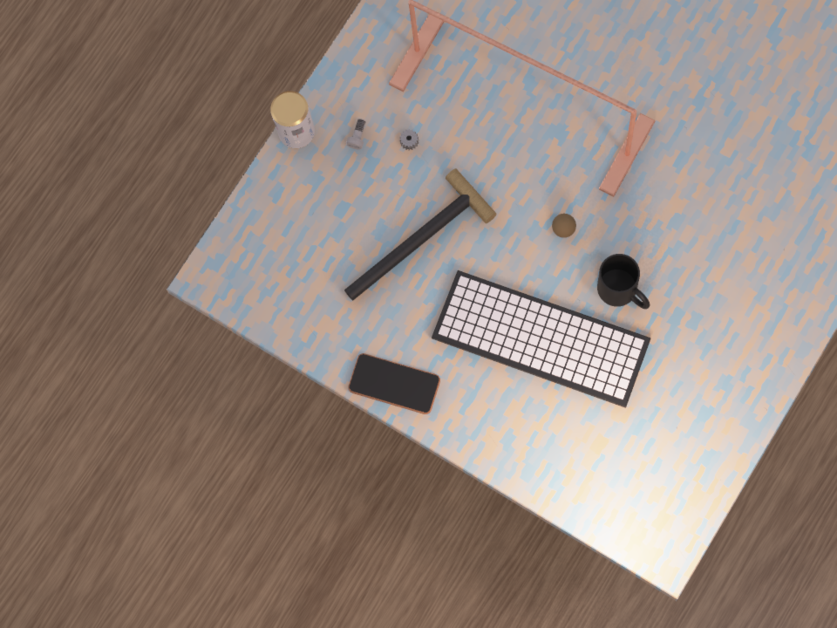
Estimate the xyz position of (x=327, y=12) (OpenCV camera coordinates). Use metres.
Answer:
(-0.208, -0.689, 4.454)

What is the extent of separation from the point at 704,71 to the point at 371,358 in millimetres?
796

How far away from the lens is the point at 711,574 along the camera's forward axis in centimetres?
408.5

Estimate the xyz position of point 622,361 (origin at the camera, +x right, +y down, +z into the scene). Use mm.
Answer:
(351, 82, 3363)

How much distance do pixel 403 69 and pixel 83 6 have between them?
1245 mm

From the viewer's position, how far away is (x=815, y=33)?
11.540 ft

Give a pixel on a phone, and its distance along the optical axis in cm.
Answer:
(394, 384), 338.2 cm

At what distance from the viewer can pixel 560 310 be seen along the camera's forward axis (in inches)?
133.66

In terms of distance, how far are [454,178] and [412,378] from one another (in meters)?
0.366

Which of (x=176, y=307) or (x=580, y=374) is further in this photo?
(x=176, y=307)

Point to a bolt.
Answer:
[357,135]

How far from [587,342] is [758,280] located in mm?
321

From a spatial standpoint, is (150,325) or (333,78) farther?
(150,325)

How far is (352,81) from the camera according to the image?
139.31 inches

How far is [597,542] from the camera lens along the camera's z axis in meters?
3.302

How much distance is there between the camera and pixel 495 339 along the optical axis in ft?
11.103

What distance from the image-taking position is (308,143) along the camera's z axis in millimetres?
3504

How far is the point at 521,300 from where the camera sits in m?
3.400
